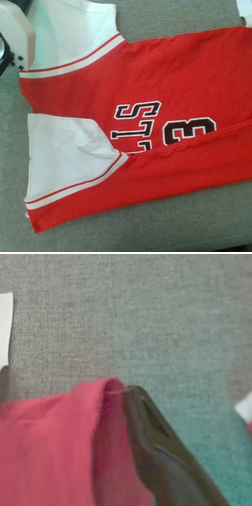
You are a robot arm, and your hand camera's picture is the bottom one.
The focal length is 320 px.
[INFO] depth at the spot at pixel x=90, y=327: 4.9 inches
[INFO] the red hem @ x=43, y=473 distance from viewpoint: 4.0 inches
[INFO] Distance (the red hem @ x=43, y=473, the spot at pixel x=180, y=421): 1.9 inches
